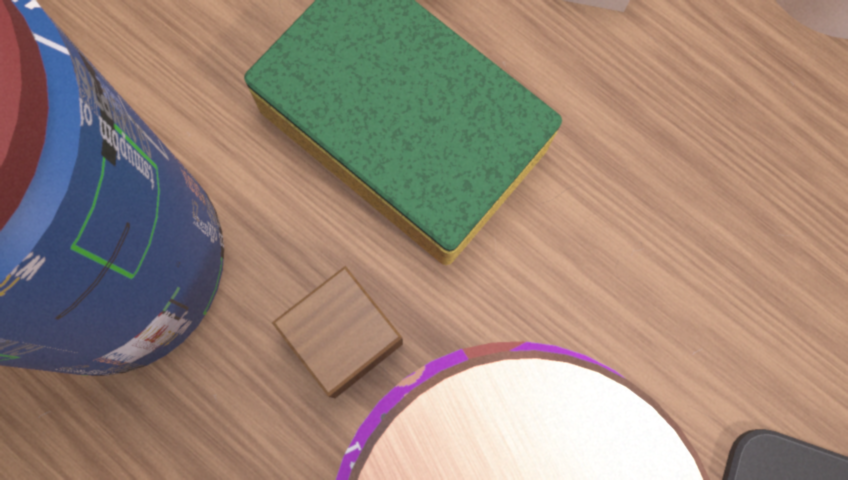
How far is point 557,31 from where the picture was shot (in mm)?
310

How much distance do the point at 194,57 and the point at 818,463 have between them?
0.258 meters

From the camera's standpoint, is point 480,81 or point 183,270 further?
point 480,81

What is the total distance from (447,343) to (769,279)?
0.116m

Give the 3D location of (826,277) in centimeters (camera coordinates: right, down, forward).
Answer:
(14.2, 1.3, 29.2)

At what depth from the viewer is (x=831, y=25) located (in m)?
0.305

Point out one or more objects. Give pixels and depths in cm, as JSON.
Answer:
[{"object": "cube", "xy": [338, 333], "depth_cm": 25.6}]

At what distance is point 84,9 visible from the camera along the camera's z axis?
0.308 metres

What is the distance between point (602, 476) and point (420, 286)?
0.432ft

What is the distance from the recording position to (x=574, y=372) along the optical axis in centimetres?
17.0

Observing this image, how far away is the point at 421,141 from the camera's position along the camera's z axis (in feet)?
0.874

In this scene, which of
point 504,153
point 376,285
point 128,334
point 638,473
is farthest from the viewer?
point 376,285

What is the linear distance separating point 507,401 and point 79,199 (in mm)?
94

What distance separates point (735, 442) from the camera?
0.276 meters

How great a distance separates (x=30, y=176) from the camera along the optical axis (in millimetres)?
148

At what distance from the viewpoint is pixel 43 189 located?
6.03 inches

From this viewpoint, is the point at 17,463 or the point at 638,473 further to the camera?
the point at 17,463

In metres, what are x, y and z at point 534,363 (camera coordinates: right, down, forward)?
(0.023, 0.025, 0.171)
